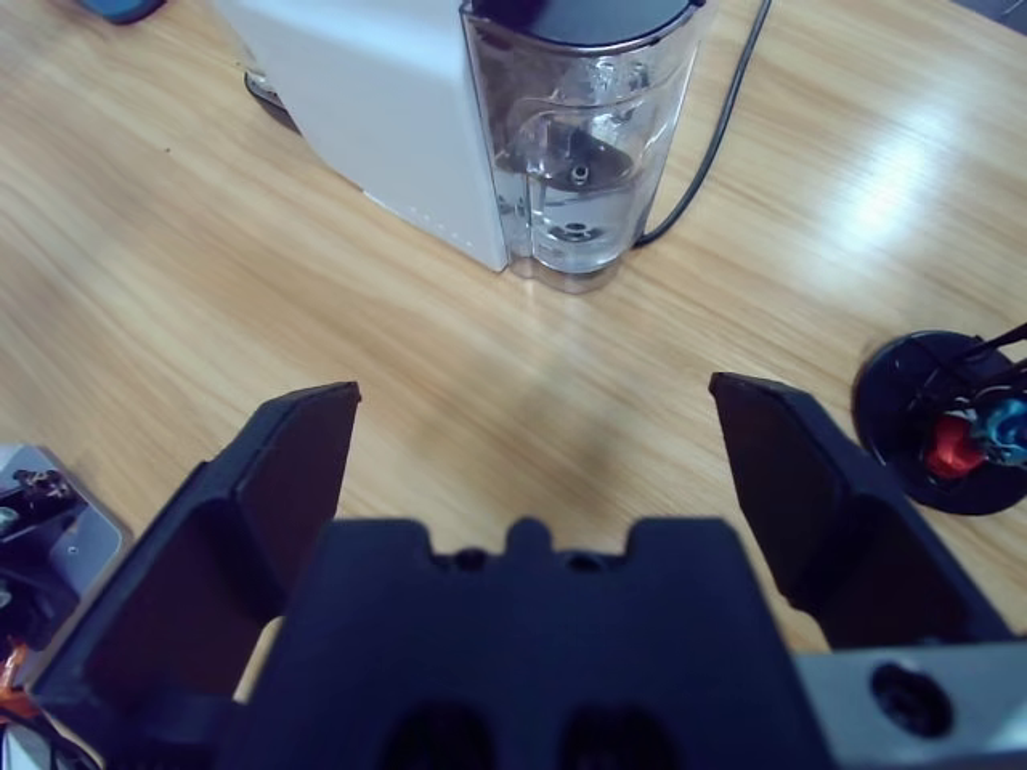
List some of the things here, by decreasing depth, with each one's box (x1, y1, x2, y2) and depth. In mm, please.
- black round coffee pod holder: [852, 324, 1027, 515]; 275 mm
- white coffee machine: [215, 0, 712, 281]; 201 mm

